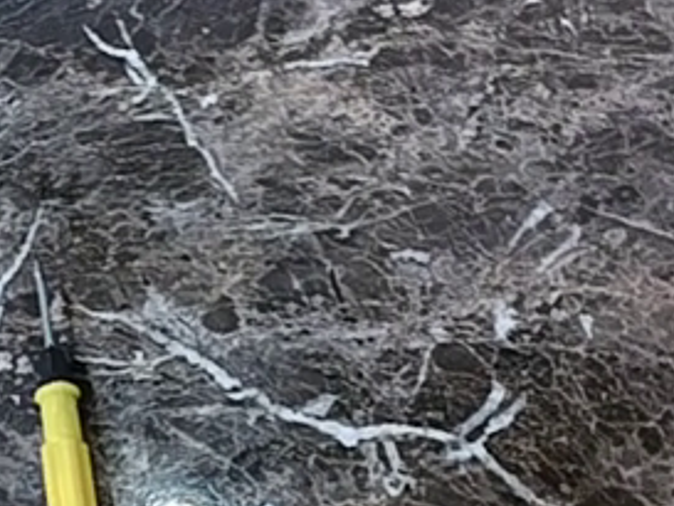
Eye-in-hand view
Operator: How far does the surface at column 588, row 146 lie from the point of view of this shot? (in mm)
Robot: 332
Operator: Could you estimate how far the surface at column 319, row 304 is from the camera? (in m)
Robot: 0.334
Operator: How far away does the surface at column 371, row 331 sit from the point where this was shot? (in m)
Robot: 0.322
